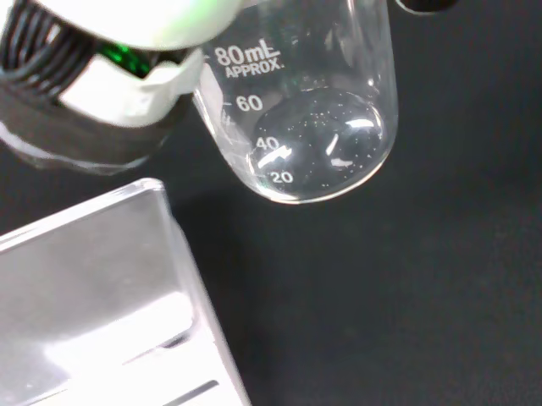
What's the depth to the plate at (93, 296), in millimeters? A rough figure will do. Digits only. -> 450
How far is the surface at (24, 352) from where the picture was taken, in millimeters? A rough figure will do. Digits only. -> 434
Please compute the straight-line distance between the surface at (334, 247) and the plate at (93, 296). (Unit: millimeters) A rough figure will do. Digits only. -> 212
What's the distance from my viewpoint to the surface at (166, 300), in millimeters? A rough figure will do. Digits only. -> 436
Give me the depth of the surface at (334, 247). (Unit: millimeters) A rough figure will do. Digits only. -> 432
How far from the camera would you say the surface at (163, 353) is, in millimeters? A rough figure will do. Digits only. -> 404
